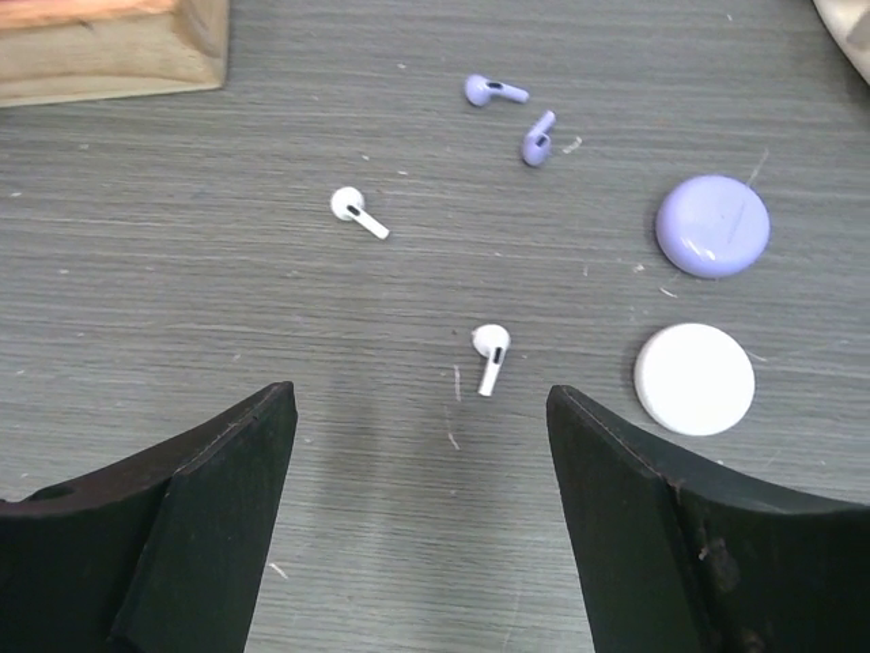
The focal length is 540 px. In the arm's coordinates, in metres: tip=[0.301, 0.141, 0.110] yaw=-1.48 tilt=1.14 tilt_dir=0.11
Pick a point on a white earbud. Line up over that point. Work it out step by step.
White earbud: at (491, 339)
Spot straight below the gripper: (432, 429)
Gap right in the image ≈ 0.027 m
Gap up in the image ≈ 0.039 m
Image right, in the arm's axes = (cos(yaw), sin(yaw)) = (cos(-1.48), sin(-1.48)) = (0.091, -0.996)
Image up, in the arm's axes = (-sin(yaw), cos(yaw)) = (0.996, 0.091)
Move = gap right × image right + gap up × image up = 0.027 × (0.091, -0.996) + 0.039 × (0.996, 0.091) = (0.041, -0.023) m
Target = tip + move = (0.301, 0.141) + (0.041, -0.023) = (0.342, 0.118) m
Distance to move = √(0.041² + (-0.023)²) = 0.047 m
Lined up before the move (within 0.02 m)? 0.047 ≥ 0.02, so no
